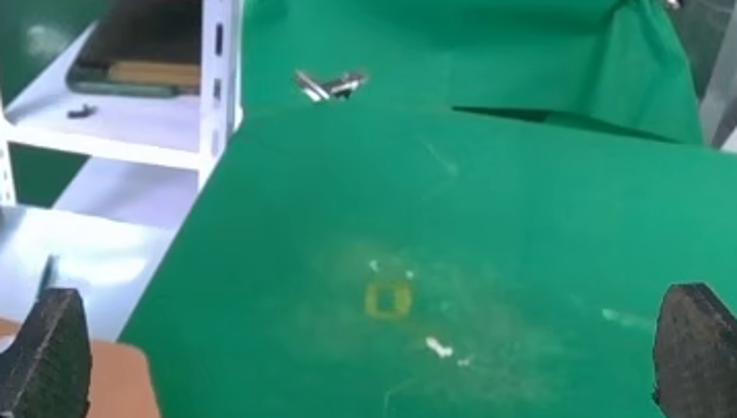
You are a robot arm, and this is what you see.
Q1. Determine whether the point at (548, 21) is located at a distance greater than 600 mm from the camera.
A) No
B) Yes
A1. B

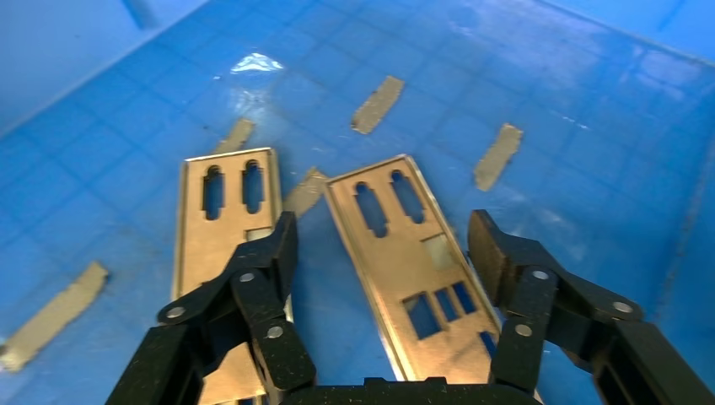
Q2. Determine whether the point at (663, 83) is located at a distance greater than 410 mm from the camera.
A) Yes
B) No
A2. B

